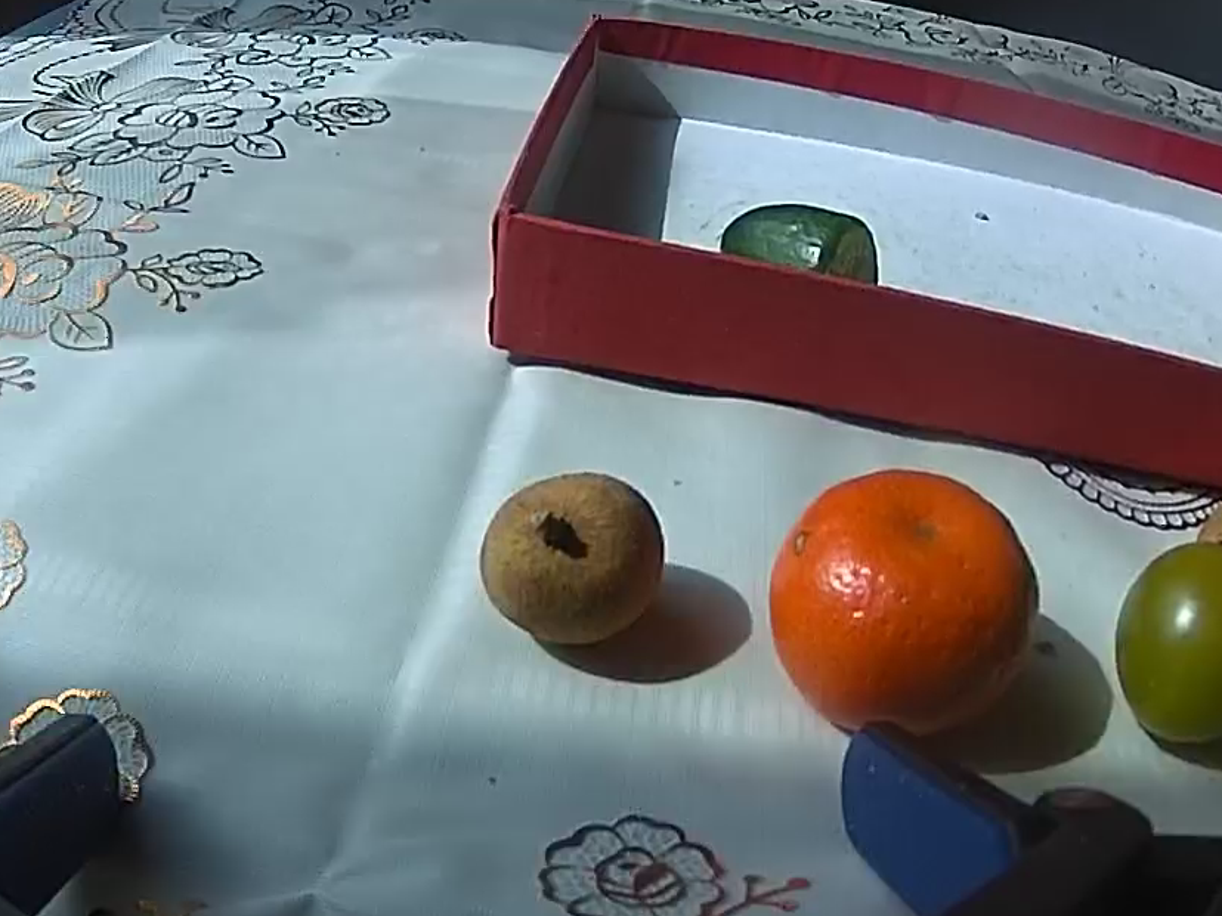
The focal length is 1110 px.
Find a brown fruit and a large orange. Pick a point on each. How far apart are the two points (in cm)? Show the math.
Brown fruit: pixel (572, 553), depth ≈ 16.8 cm
Large orange: pixel (900, 606), depth ≈ 15.2 cm
Gap in the image plane ≈ 4.8 cm
Depth gap = 16.8 − 15.2 = 1.6 cm
Distance = √(gap in the image plane² + depth gap²) = √(4.8² + 1.6²) = 5.1 cm
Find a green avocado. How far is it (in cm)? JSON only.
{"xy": [819, 226], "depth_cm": 24.7}
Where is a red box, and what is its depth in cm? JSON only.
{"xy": [597, 293], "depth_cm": 23.2}
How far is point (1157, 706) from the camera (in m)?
0.16
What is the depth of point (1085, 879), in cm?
7.8
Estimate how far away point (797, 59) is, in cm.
36.6
